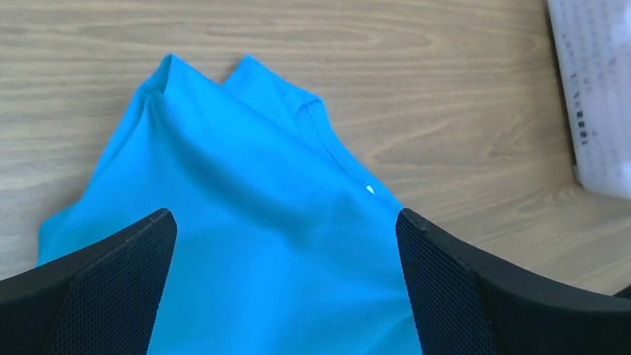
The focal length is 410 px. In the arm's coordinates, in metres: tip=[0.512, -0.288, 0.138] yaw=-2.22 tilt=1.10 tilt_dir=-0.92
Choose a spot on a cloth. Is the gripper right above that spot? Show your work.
Cloth: pixel (284, 313)
Where the gripper would land: (215, 224)
Offset right in the picture: about 0.043 m
Offset up in the picture: about -0.052 m
Picture right, in the arm's axes = (cos(yaw), sin(yaw)) = (cos(-2.22), sin(-2.22)) = (-0.605, -0.797)
Picture up, in the arm's axes = (-sin(yaw), cos(yaw)) = (0.797, -0.605)
Move = offset right * picture right + offset up * picture up = 0.043 * (-0.605, -0.797) + (-0.052) * (0.797, -0.605) = (-0.067, -0.003) m
New position = tip + move = (0.512, -0.288) + (-0.067, -0.003) = (0.445, -0.291) m
Distance to move = sqrt((-0.067)^2 + (-0.003)^2) = 0.067 m
Lined up (within 0.02 m)? 0.067 >= 0.02, so no
